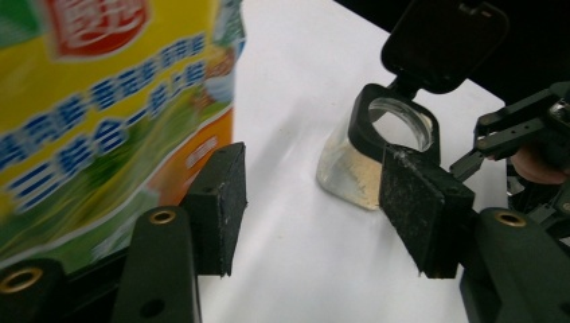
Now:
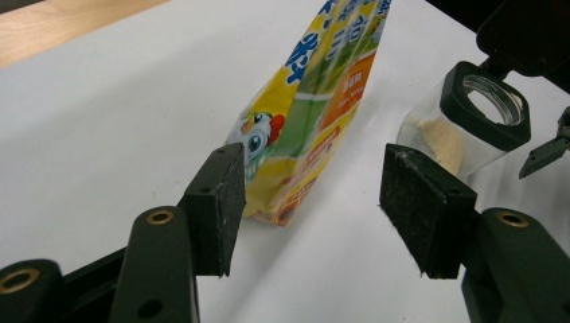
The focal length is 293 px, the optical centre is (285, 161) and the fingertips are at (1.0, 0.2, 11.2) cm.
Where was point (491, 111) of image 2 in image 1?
[404, 133]
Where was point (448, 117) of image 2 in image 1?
[356, 150]
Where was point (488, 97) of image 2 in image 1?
[401, 117]
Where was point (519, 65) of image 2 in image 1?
[427, 82]
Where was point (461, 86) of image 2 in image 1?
[367, 114]
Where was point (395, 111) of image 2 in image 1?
[316, 135]
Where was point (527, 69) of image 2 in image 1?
[434, 86]
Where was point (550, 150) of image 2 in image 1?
[466, 164]
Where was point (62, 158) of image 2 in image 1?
out of view
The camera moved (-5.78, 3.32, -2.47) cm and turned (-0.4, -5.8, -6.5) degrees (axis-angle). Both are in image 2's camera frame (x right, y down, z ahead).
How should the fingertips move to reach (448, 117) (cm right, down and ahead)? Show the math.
Match in image 1: (356, 150)
Lens distortion: small
Corrected for the turn = (356, 150) rotated by (0.4, 5.8, 6.5) degrees = (389, 158)
Shift in x = 389 - 448 = -59 px
Pixels from centre = 389 - 285 = 104 px
Depth = (focal length × move right - pixels from centre × move ahead) / shift = (293 × (-5.78) - 104 × (-2.47)) / (-59) = (-1693.54 - (-256.88)) / (-59) = -1436.66 / (-59) = 24.4 cm
Right of the camera ≈ 13.7 cm
Down from the camera ≈ -3.7 cm
From the fingertips = (right, down, depth) - fingertips = (13.7, -3.7, 24.4) - (1.0, 0.2, 11.2) = (12.7, -3.9, 13.2) cm
If I closed now, would that point be between the fingertips? no
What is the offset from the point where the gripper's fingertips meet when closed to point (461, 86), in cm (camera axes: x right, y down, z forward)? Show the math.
Match in image 1: (367, 114)
Lens distortion: small
Corrected for the turn = (367, 114) rotated by (0.4, 5.8, 6.5) degrees = (405, 122)
Shift in x = 405 - 461 = -56 px
Pixels from centre = 405 - 285 = 120 px
Depth = (focal length × move right - pixels from centre × move ahead) / shift = (293 × (-5.78) - 120 × (-2.47)) / (-56) = (-1693.54 - (-296.4)) / (-56) = -1397.14 / (-56) = 24.9 cm
Right of the camera ≈ 15.2 cm
Down from the camera ≈ -6.4 cm
From the fingertips = (right, down, depth) - fingertips = (15.2, -6.4, 24.9) - (1.0, 0.2, 11.2) = (14.2, -6.6, 13.7) cm
If I closed now, would that point be between the fingertips? no
